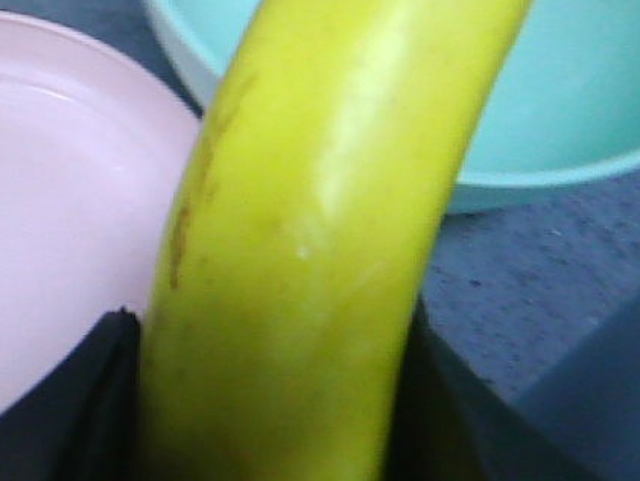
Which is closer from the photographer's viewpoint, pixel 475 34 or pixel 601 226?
pixel 475 34

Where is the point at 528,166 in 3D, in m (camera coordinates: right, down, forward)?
(0.066, -0.023, 0.240)

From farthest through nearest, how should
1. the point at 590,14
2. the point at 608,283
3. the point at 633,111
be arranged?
the point at 608,283 → the point at 590,14 → the point at 633,111

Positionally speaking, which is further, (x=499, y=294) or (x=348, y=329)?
(x=499, y=294)

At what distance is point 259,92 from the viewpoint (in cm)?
9.8

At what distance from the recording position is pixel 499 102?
10.39 inches

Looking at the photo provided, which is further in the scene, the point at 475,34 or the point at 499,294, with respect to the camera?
the point at 499,294

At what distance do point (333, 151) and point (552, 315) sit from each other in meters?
0.20

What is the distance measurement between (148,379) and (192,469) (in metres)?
0.01

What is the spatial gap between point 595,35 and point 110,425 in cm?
22.0

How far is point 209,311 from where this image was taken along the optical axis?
97mm

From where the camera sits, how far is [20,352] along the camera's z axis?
0.23 m

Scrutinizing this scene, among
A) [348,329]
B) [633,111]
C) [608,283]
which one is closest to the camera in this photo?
[348,329]

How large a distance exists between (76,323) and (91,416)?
0.502ft

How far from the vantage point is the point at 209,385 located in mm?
97

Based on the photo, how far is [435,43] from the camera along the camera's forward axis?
0.10 meters

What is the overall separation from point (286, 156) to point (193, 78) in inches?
4.13

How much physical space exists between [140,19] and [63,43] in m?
0.04

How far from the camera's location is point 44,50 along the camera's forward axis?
25.1 centimetres

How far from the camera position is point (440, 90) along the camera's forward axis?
10.1cm

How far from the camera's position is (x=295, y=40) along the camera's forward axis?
0.10 m

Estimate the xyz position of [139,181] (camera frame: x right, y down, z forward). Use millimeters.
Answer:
(-62, -20, 253)

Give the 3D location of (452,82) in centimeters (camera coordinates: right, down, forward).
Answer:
(1.8, -2.1, 10.2)
